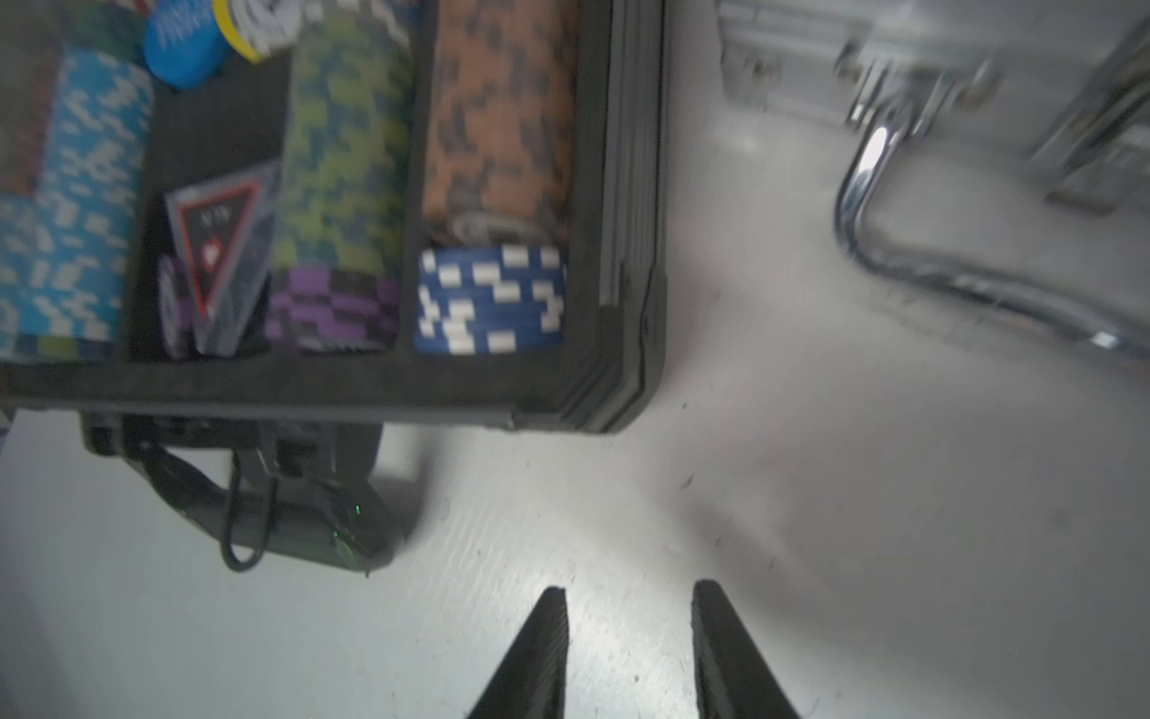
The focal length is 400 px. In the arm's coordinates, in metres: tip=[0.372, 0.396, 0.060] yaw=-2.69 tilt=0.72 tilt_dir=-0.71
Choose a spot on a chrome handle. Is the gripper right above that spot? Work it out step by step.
Chrome handle: pixel (1040, 301)
Going straight down, the gripper lands at: (620, 562)
Error right in the picture ~ 0.107 m
Error up in the picture ~ 0.066 m
Picture right, in the arm's axes = (cos(yaw), sin(yaw)) = (cos(-2.69), sin(-2.69)) = (-0.900, -0.436)
Picture up, in the arm's axes = (-sin(yaw), cos(yaw)) = (0.436, -0.900)
Move = error right * picture right + error up * picture up = 0.107 * (-0.900, -0.436) + 0.066 * (0.436, -0.900) = (-0.068, -0.106) m
Target = tip + move = (0.372, 0.396) + (-0.068, -0.106) = (0.304, 0.290) m
Distance to move = sqrt((-0.068)**2 + (-0.106)**2) = 0.126 m
Lined up (within 0.02 m)? 0.126 >= 0.02, so no
